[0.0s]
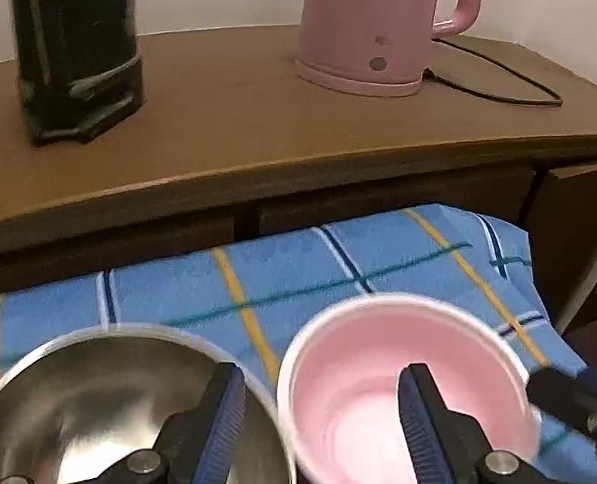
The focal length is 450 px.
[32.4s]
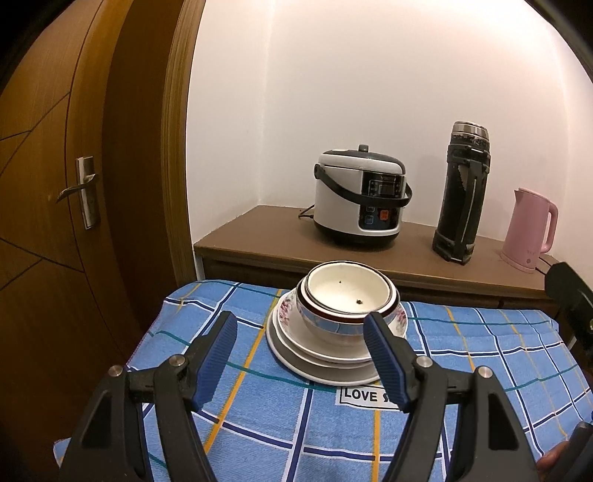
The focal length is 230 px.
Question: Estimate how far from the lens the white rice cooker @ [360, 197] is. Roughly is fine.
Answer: 41 cm

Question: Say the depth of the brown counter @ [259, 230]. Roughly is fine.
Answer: 56 cm

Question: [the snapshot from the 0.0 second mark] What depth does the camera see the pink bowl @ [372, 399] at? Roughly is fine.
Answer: 23 cm

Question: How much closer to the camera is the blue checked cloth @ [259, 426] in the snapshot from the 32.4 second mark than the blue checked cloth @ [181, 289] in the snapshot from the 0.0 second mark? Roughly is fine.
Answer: 10 cm

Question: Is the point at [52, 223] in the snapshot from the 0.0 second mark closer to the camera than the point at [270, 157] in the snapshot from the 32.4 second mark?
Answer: yes

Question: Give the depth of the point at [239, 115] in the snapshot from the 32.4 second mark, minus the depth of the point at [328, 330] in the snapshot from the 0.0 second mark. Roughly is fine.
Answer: 32 cm

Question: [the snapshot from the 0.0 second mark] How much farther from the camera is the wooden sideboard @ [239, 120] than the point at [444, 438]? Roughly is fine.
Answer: 29 cm

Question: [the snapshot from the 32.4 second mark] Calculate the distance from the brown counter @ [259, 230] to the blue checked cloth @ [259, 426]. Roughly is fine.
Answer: 45 cm

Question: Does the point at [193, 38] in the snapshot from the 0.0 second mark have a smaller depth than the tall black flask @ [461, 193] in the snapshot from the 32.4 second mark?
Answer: no

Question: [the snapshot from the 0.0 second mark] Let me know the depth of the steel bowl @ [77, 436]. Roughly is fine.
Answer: 16 cm

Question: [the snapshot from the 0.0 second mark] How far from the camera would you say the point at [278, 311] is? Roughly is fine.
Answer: 27 cm

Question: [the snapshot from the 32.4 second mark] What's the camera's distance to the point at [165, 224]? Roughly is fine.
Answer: 35 cm

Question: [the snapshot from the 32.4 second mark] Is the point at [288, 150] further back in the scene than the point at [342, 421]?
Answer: yes

